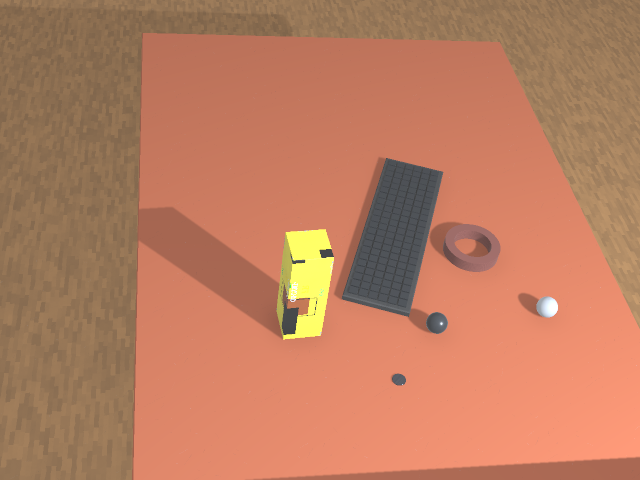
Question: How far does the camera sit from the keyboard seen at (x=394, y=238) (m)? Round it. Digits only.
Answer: 1.8

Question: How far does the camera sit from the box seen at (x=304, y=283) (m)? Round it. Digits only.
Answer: 1.5

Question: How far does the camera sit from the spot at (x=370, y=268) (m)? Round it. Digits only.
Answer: 1.7

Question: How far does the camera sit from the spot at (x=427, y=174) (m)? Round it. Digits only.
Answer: 1.9

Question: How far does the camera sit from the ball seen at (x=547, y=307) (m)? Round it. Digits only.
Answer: 1.7

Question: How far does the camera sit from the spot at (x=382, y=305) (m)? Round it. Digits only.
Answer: 1.7

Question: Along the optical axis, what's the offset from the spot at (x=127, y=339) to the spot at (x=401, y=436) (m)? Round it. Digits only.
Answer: -0.9

